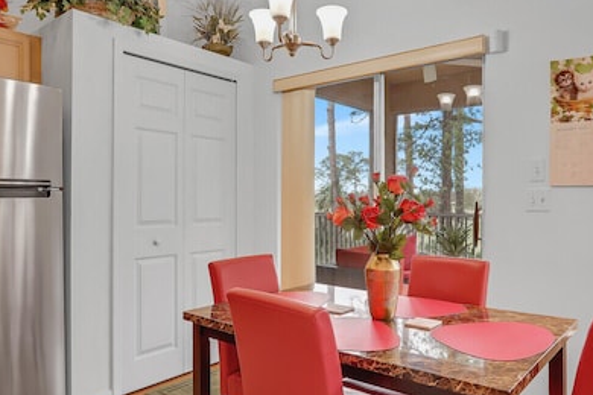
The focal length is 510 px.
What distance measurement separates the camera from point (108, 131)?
117 inches

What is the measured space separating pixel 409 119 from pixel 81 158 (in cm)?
191

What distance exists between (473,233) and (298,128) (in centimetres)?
142

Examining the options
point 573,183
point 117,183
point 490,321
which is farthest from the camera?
point 117,183

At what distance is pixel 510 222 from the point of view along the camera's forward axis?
2.59 m

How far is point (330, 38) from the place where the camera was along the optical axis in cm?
207

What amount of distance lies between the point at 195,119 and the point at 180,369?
1651 millimetres

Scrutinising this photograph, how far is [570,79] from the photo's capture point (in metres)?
2.34

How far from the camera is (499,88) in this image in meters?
2.59

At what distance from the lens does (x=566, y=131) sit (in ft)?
7.75

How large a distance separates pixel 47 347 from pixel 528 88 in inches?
109

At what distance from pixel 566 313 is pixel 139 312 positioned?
7.79ft

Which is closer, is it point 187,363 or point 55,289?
point 55,289

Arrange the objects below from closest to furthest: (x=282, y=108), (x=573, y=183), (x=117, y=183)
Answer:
(x=573, y=183), (x=117, y=183), (x=282, y=108)

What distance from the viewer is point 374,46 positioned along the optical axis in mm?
3096

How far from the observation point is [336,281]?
141 inches

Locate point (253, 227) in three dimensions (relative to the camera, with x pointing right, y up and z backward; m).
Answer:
(-0.32, -0.22, -3.84)

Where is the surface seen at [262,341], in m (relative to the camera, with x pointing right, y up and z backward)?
(-0.09, -0.39, -1.41)

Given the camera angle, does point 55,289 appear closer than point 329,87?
Yes

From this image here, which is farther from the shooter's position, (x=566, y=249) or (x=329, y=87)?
(x=329, y=87)

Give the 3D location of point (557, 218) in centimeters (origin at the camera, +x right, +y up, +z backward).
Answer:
(128, -10, -243)

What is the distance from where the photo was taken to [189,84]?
3384 mm

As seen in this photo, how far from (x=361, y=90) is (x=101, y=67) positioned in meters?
1.59
